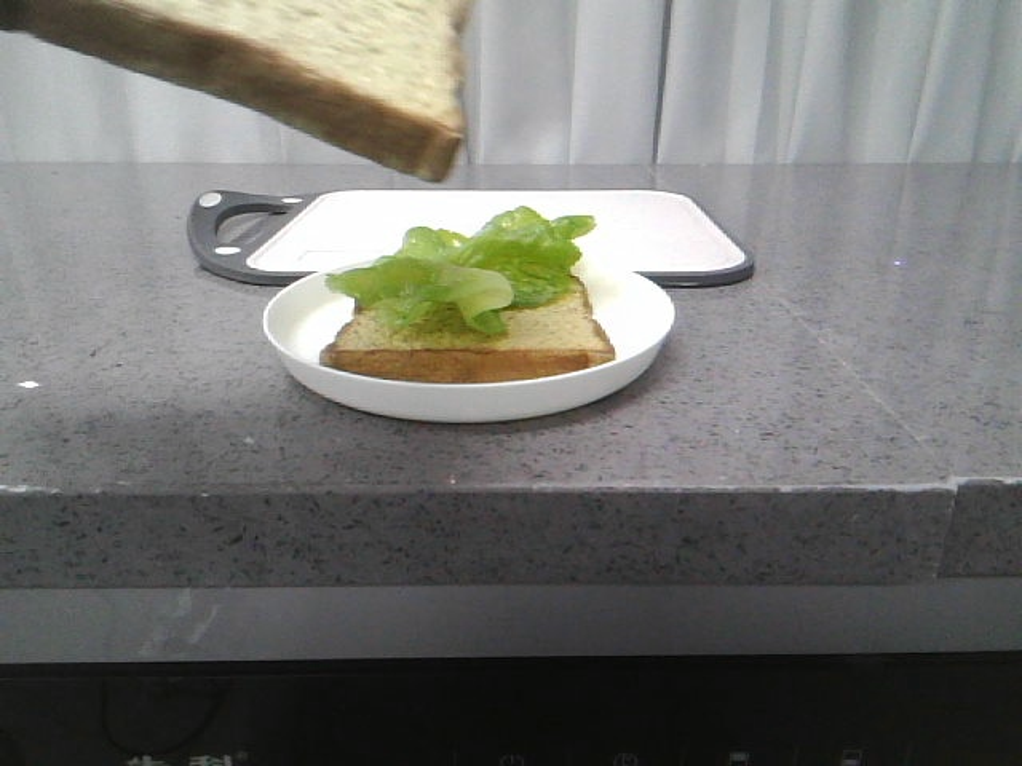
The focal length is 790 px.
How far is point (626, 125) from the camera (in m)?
0.826
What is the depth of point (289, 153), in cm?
84.3
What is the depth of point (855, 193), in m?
0.887
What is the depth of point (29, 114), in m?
0.830
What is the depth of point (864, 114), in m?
0.859
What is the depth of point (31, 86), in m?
0.819
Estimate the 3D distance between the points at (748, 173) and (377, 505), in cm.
72.0
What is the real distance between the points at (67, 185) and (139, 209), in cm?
7.4
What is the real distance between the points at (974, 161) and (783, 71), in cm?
23.9
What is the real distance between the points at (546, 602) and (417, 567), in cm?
5.9
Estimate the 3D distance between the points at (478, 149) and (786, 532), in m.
0.676
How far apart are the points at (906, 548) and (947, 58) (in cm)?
72.7
